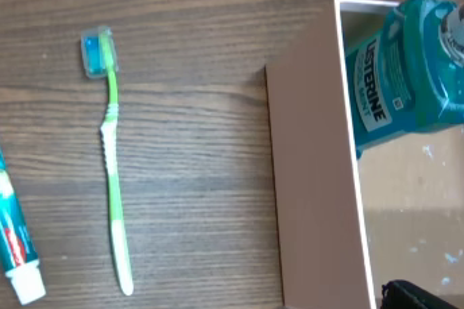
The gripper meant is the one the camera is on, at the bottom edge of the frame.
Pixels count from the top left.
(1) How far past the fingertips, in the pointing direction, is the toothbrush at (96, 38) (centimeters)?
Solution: approx. 24.6 centimeters
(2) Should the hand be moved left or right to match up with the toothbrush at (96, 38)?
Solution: left
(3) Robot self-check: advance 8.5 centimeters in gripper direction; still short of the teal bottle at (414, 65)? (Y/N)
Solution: Y
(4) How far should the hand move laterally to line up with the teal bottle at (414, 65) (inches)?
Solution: 5.1 inches to the right
